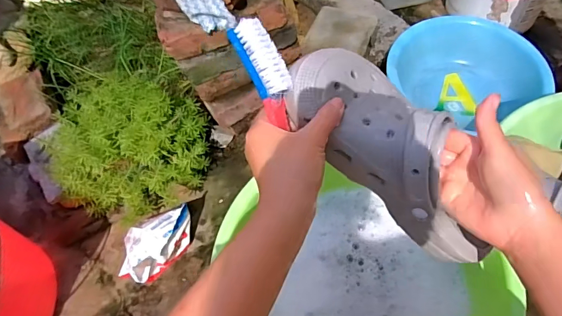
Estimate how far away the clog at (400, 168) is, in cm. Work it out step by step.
Endpoints: (289, 67), (490, 251)
Real span ≈ 26.2 cm
Span in the image = sqrt((490 - 289)^2 + (251 - 67)^2) = 273 px
Focal length ≈ 400 px
Distance from the camera = focal length * real span / span in the image = 400 * 26.2 / 273 = 38.4 cm
